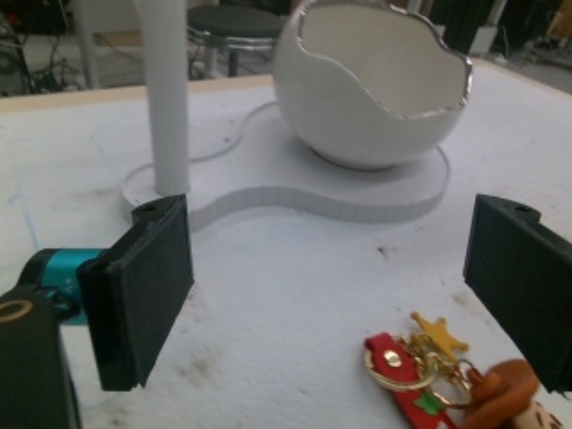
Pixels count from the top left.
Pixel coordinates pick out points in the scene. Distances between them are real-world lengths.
[INFO] est. distance the spot at pixel (370, 122) to the spot at pixel (0, 81): 1.488 meters
[INFO] distance camera to the spot at pixel (247, 286): 0.201 meters
[INFO] the spot at pixel (227, 340) depth estimate: 0.175 meters
[INFO] depth reading for the spot at pixel (324, 77): 0.226 meters
[INFO] farther of the spot at pixel (0, 81) and the spot at pixel (370, 122): The spot at pixel (0, 81)
